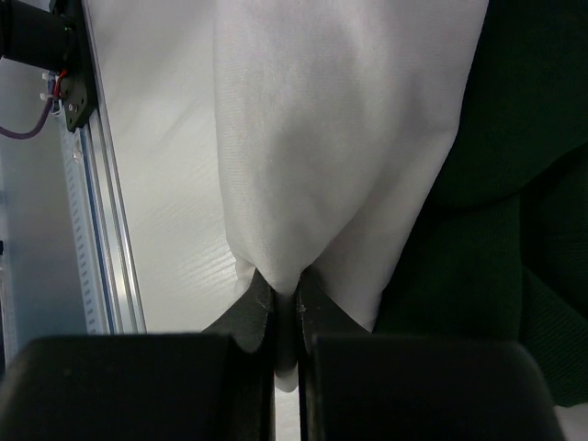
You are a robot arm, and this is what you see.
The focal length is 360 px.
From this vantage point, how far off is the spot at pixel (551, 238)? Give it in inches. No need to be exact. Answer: 5 in
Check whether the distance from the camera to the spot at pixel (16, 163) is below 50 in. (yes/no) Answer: yes
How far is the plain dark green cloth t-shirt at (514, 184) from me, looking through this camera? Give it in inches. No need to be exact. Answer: 5 in
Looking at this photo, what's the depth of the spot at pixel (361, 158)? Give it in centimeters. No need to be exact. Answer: 12 cm
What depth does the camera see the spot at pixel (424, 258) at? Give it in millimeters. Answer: 150 mm
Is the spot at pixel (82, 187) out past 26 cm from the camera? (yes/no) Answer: yes
